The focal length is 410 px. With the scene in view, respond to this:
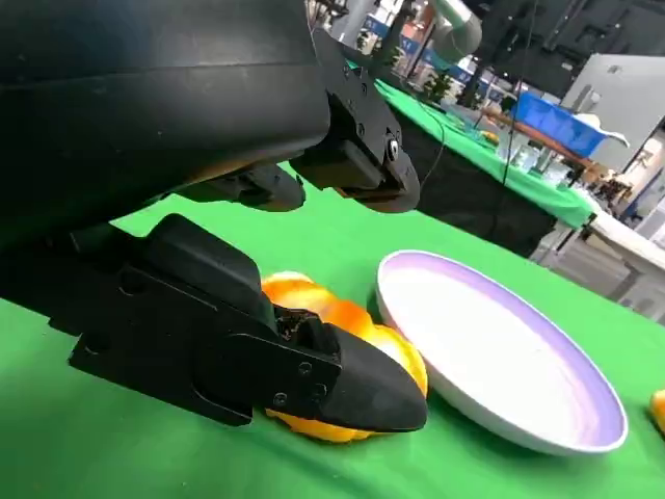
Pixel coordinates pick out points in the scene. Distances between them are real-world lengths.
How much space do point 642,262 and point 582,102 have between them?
2.103 feet

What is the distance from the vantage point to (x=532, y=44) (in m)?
2.174

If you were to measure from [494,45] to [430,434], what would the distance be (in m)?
2.583

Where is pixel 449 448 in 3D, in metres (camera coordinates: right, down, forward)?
(0.058, 0.103, 0.212)

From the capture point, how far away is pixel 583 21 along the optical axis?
1994 millimetres

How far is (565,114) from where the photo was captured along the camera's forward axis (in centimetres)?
101.8

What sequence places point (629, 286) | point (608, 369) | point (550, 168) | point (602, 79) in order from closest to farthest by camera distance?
point (608, 369) → point (550, 168) → point (629, 286) → point (602, 79)

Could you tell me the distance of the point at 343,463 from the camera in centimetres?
17.6

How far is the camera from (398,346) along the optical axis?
19.3 centimetres

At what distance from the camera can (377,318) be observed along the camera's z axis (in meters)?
0.292

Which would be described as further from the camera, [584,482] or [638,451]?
[638,451]

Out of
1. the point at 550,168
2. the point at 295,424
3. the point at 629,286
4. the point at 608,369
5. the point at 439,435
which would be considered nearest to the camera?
the point at 295,424

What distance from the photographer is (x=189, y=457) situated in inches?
5.86

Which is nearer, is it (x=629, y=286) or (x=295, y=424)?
(x=295, y=424)

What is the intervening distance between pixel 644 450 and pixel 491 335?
0.434ft

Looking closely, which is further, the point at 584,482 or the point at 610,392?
the point at 610,392

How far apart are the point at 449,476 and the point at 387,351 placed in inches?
2.81

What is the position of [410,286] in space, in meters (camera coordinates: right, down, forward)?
(0.061, 0.030, 0.342)

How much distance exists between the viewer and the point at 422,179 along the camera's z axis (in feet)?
3.309

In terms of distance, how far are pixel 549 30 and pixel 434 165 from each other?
1695 millimetres

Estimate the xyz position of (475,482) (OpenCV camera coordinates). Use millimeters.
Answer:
(68, 115, 200)

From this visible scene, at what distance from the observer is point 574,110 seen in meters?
1.481

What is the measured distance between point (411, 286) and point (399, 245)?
0.323ft
